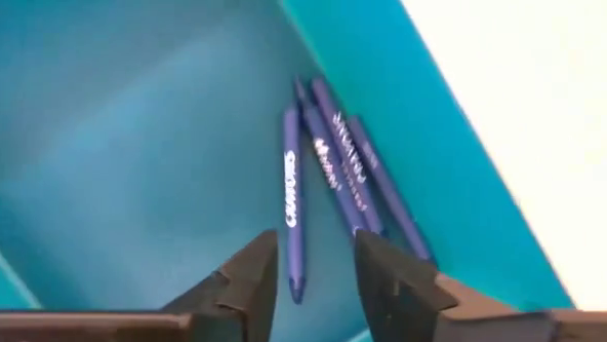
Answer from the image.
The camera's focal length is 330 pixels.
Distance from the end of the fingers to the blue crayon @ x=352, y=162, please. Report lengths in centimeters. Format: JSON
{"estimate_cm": 5.1}
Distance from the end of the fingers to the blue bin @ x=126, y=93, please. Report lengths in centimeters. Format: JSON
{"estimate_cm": 10.8}
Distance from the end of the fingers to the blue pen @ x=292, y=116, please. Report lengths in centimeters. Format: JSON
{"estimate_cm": 6.4}
